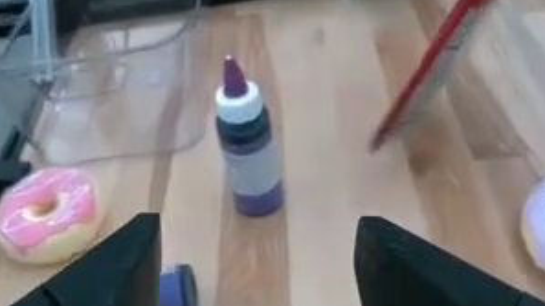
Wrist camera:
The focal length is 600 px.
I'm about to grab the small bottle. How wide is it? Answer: 3.1cm
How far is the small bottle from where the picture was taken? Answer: 36.5cm
